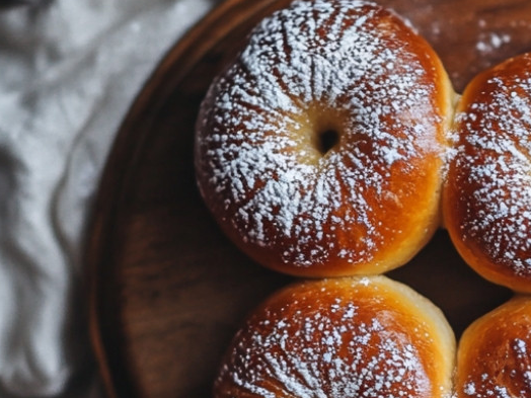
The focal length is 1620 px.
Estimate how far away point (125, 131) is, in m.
0.63
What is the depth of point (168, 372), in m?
0.62
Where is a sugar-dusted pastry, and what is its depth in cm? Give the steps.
Pixel: (326, 141)
Edges: (300, 274), (355, 1)
Size in pixels = sqrt((355 - 300)**2 + (274 - 1)**2) = 278 px
True size ~ 10.0 cm
Distance = focal length * true size / size in pixels = 1620 * 10.0 / 278 = 58.3 cm
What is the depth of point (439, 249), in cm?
61.3
